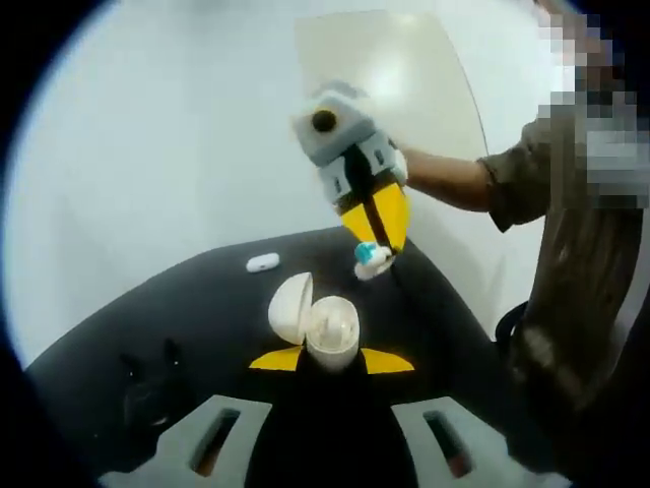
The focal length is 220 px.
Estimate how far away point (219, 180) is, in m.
0.68
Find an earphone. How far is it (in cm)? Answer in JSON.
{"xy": [371, 259], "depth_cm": 13.0}
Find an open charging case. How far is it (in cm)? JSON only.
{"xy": [331, 330], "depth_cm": 10.1}
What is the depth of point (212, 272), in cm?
39.9
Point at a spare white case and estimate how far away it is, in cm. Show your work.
Location: (262, 262)
Edges: (245, 267), (279, 258)
Size in the image = sqrt((279 - 245)^2 + (267 - 258)^2) = 35 px
True size ≈ 6.1 cm
Distance = focal length * true size / size in the image = 220 * 6.1 / 35 = 38.3 cm
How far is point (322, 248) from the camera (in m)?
0.44
